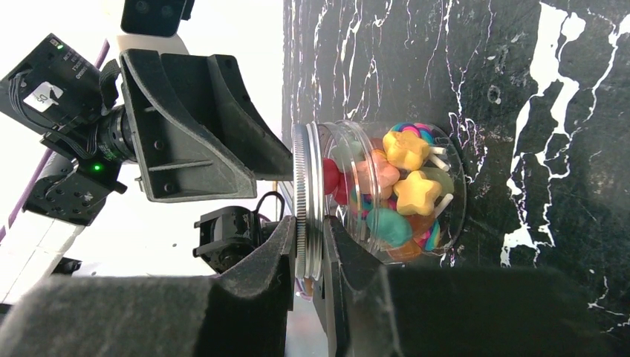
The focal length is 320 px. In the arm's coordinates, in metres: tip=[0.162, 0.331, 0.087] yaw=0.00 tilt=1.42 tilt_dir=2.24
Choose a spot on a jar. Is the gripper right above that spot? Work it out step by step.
Jar: pixel (385, 178)
Spot straight below the gripper: (398, 219)
Error right in the image ≈ -0.002 m
Error up in the image ≈ 0.020 m
Image right, in the arm's axes = (cos(yaw), sin(yaw)) = (cos(0.00), sin(0.00)) = (1.000, 0.000)
Image up, in the arm's axes = (-sin(yaw), cos(yaw)) = (0.000, 1.000)
Move = error right × image right + error up × image up = -0.002 × (1.000, 0.000) + 0.020 × (0.000, 1.000) = (-0.002, 0.020) m
Goal = tip + move = (0.162, 0.331) + (-0.002, 0.020) = (0.160, 0.351) m
Length of the move = √((-0.002)² + 0.020²) = 0.02010 m
Lined up (within 0.02 m)? 0.02010 ≥ 0.02, so no
